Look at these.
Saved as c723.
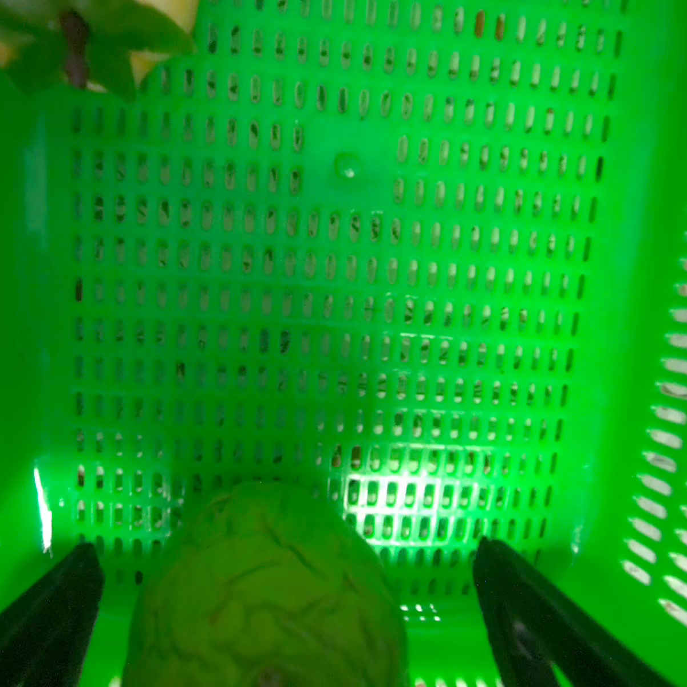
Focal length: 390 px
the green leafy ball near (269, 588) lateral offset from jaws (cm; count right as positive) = -0.3
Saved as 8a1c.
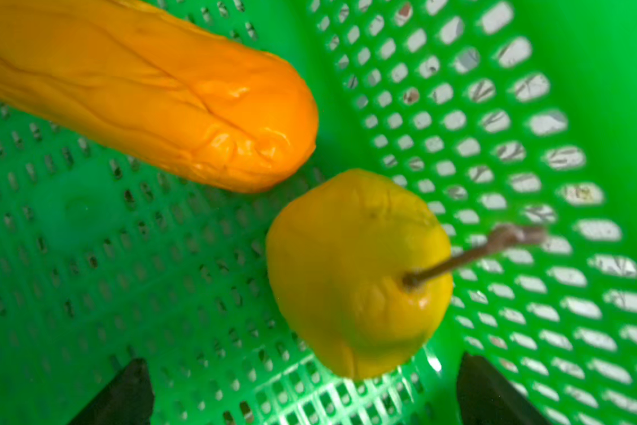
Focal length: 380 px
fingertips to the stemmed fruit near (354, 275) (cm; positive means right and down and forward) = +1.3, -2.4, +0.9
